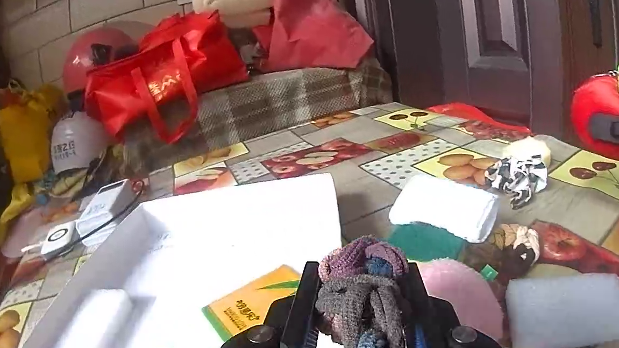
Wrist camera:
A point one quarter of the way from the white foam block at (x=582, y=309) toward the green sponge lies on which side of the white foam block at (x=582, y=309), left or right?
left

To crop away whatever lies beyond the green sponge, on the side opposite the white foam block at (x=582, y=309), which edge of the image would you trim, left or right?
left

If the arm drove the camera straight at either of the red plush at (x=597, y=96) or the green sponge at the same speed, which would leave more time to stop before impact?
the green sponge

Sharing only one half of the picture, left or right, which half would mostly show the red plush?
right

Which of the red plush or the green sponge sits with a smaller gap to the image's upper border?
the red plush

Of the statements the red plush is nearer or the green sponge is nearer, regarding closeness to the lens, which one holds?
the red plush is nearer

